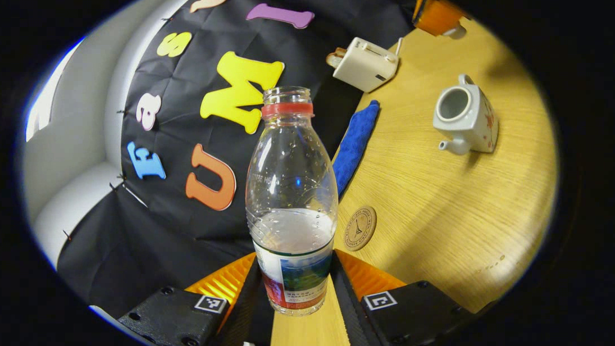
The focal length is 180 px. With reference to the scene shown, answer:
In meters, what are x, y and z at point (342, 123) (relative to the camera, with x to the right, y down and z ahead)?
(0.128, -0.203, 0.618)

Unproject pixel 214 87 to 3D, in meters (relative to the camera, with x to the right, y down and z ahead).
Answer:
(-0.369, -0.398, 0.573)

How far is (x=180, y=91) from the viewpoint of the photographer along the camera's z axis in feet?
1.883

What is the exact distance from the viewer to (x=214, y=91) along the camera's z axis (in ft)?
1.890

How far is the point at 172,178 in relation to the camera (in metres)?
0.706

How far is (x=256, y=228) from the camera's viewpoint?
0.096 metres

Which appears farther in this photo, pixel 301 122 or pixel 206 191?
pixel 206 191

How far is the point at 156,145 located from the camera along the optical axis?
66.4 centimetres

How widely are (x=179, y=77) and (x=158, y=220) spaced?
83.1 centimetres

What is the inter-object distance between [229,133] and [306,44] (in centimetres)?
50.6

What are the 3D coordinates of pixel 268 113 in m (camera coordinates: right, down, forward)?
(-0.022, -0.038, 0.094)

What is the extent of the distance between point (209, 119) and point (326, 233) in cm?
73.1

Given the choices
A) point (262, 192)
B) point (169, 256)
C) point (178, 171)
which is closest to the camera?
point (262, 192)

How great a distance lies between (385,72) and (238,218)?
2.703 ft

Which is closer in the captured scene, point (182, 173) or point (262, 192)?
point (262, 192)

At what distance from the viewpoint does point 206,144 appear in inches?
26.21

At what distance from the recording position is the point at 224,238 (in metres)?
0.738

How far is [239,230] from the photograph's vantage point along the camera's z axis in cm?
73.2

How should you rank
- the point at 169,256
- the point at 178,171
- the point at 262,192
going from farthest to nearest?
the point at 178,171, the point at 169,256, the point at 262,192

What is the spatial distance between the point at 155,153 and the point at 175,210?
0.361m

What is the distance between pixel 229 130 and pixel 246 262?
0.649 meters

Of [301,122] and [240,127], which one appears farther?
[240,127]

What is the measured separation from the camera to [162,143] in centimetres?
66.2
